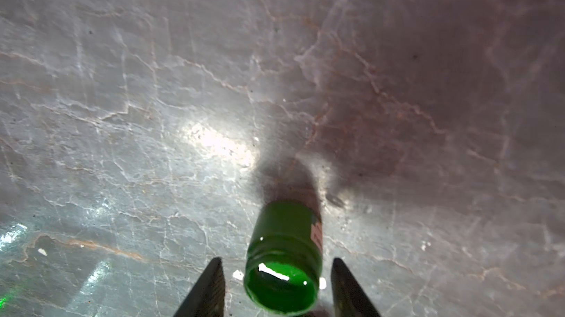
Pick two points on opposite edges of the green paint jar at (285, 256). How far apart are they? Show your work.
Real size ≈ 3.0 cm
Opposite edges: (247, 252), (321, 261)
Size in the image = √((321 - 247)² + (261 - 252)²) = 75 px
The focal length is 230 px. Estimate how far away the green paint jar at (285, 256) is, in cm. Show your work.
Depth = focal length · real size / size in the image = 230 · 3.0 / 75 = 9.2 cm
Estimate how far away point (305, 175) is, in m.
0.108
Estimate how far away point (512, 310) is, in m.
0.120
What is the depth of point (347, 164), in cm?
10.3
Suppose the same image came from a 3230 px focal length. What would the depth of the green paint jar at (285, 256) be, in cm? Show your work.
Depth = focal length · real size / size in the image = 3230 · 3.0 / 75 = 129.2 cm
